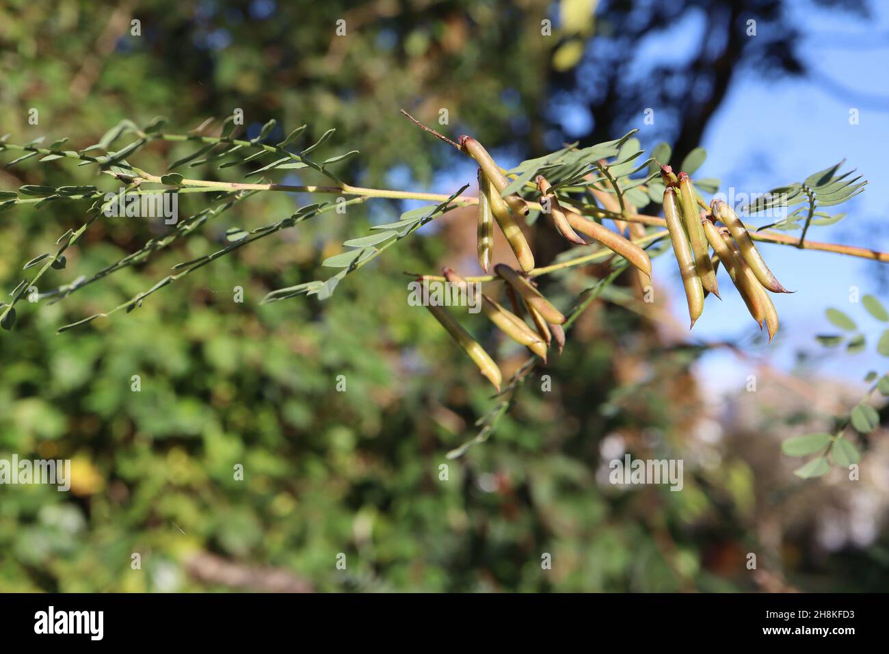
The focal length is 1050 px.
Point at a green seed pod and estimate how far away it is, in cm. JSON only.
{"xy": [683, 257], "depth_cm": 28.2}
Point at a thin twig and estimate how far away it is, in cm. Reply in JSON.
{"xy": [430, 130], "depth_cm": 28.3}
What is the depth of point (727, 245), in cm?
28.7
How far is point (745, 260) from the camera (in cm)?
28.5
